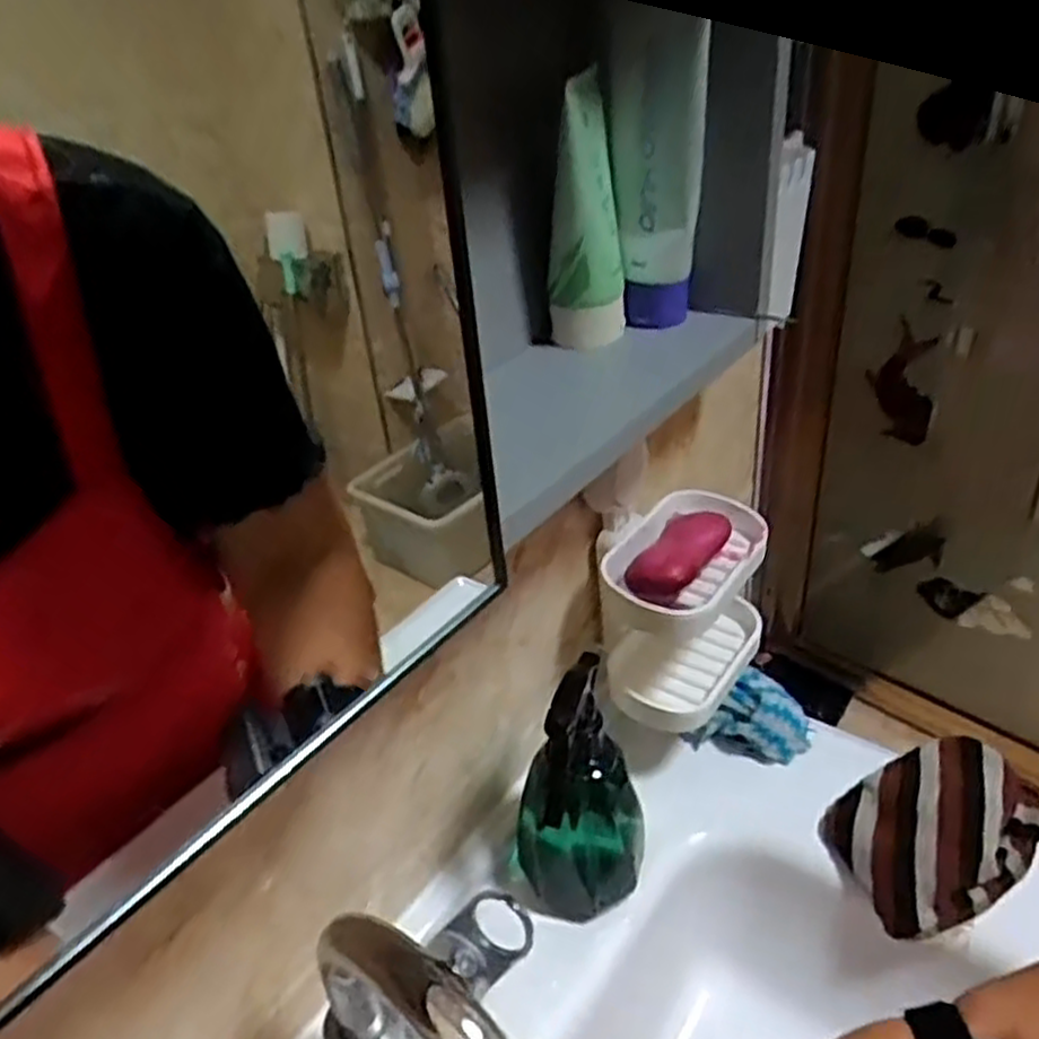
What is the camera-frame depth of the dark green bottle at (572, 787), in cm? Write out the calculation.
Opposite edges: (582, 653), (582, 923)
Real size across the line of sight: about 17.5 cm
Size in pixels = 923 - 653 = 270 px
Focal length: about 840 px
Depth = focal length * real size / size in pixels = 840 * 17.5 / 270 = 54.4 cm
